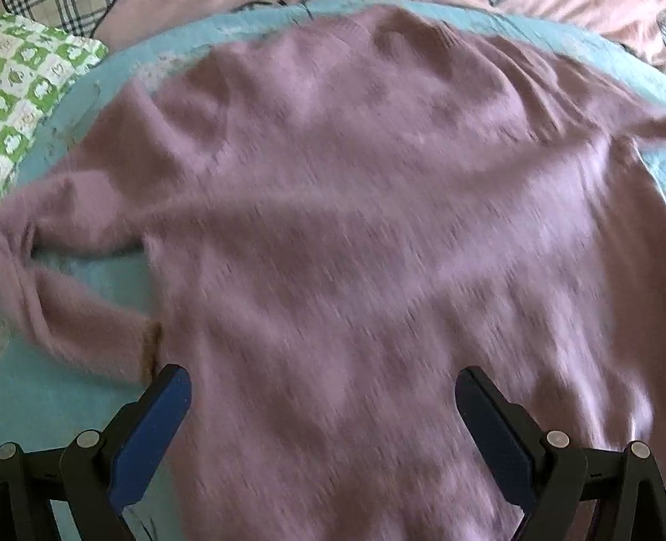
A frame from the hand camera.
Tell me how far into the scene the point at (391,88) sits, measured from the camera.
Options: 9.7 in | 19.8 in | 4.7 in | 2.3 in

9.7 in

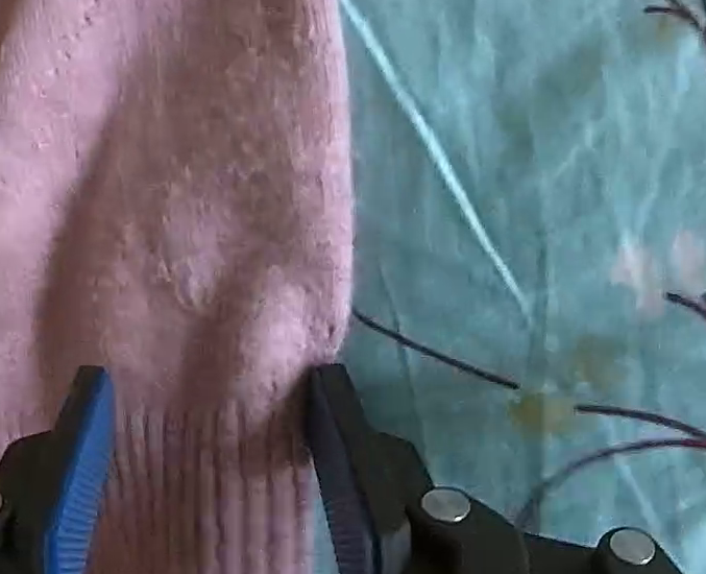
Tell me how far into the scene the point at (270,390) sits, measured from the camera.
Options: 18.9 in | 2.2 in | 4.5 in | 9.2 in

4.5 in

